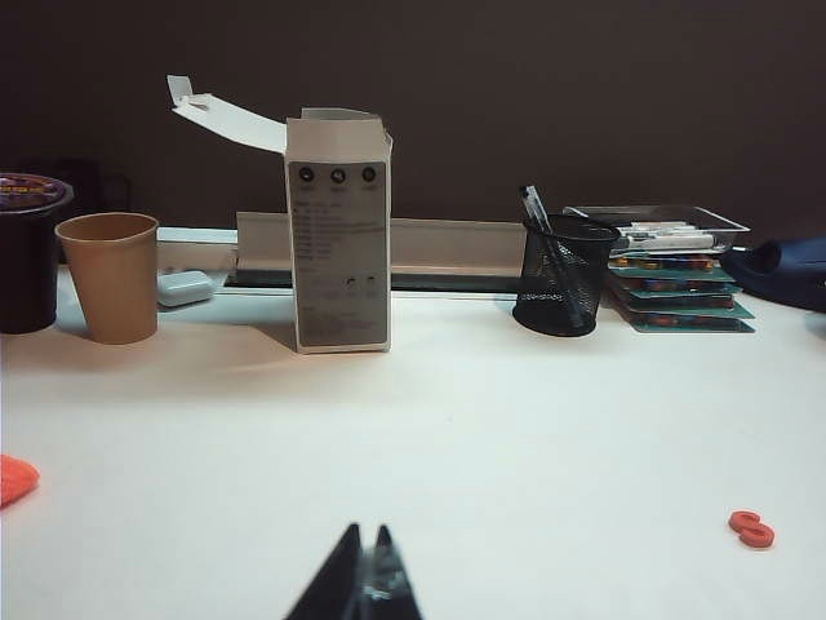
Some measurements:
[request] How far forward along the gripper's axis does the orange letter at [751, 528] sit relative to the gripper's fingertips? (Unit: cm)
[reply] ~17.4 cm.
[request] How far must the arm move sideways so the gripper is aligned with the orange letter at [751, 528]? (Unit: cm)
[reply] Right: 19.7 cm.
